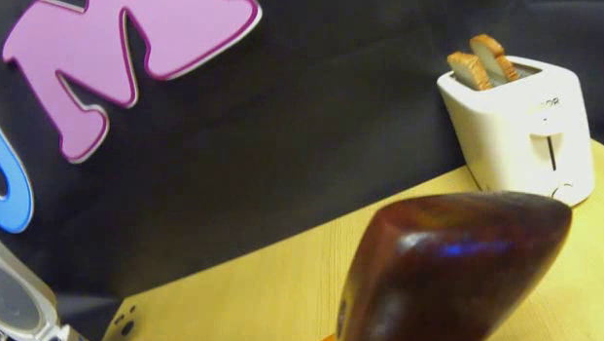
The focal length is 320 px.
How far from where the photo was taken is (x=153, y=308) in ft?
1.807

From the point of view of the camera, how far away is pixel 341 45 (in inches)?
12.95

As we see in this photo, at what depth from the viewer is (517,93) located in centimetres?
20.6

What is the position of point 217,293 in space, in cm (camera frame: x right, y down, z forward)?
(-15.1, 22.5, 47.1)

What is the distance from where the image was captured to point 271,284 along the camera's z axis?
0.416m

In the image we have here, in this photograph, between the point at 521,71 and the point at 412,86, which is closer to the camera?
the point at 521,71

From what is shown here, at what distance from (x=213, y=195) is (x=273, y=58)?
0.758ft

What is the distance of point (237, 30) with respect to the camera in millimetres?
300

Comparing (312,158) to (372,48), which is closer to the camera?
(372,48)

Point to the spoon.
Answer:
(443, 295)

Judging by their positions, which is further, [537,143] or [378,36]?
[378,36]

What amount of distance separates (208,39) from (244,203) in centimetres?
26.2

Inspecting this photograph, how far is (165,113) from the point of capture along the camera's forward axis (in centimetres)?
35.8

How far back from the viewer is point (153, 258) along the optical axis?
52.9 centimetres

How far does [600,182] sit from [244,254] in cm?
55.1

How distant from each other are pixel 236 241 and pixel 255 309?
14.7cm

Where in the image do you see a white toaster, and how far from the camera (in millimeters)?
(520, 125), 204 millimeters

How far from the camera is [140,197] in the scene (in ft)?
1.425

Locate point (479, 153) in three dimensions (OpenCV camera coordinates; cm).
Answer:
(18.2, -2.3, 28.5)
